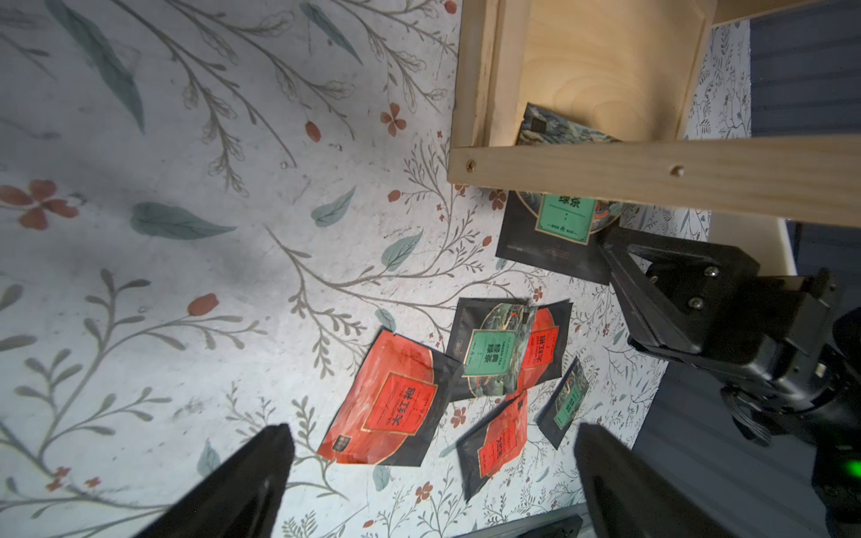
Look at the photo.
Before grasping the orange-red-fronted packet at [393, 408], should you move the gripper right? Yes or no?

no

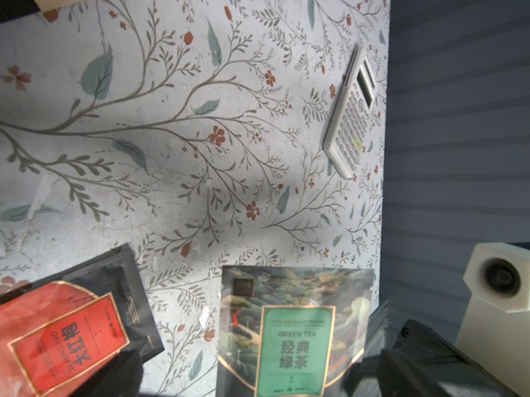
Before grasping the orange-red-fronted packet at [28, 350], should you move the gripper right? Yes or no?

no

